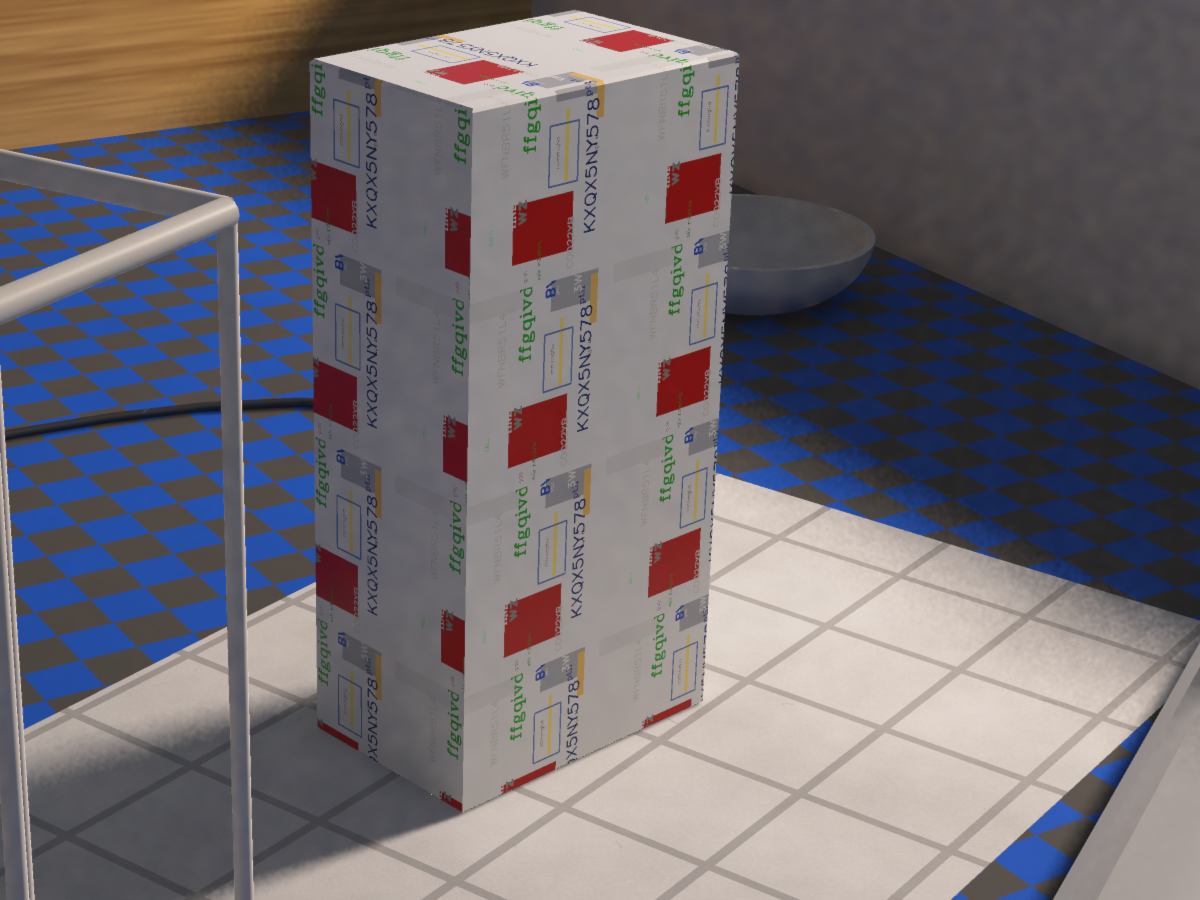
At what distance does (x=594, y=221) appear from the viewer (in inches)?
23.28

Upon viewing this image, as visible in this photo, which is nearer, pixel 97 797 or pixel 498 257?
pixel 498 257

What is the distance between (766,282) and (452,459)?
0.37 metres

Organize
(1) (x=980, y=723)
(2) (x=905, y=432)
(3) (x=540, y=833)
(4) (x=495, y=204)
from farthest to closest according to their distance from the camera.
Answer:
(2) (x=905, y=432) → (1) (x=980, y=723) → (3) (x=540, y=833) → (4) (x=495, y=204)

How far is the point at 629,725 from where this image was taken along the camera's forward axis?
660mm

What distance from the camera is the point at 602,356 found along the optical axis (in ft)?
2.00

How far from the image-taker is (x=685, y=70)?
59.8 centimetres

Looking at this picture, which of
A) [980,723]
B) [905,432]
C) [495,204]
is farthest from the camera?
[905,432]

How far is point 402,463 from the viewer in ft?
1.98

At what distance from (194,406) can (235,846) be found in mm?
472

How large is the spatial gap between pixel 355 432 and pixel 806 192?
1.754 feet

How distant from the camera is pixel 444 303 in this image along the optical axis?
1.891 ft

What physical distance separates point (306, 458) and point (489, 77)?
0.901 feet

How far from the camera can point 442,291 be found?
0.58 meters

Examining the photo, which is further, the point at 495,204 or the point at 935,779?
the point at 935,779

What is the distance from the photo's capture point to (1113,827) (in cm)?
59.3

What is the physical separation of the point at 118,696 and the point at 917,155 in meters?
0.49

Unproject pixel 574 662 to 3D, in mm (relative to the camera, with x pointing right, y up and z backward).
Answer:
(-7, -54, -636)

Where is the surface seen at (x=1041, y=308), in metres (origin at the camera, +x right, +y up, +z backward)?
(0.178, 0.057, -0.998)

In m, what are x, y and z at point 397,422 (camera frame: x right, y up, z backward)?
(-0.049, 0.007, -0.601)

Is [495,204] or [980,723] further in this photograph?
[980,723]

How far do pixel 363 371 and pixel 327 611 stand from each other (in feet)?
0.24

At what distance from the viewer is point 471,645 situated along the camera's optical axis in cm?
60.6
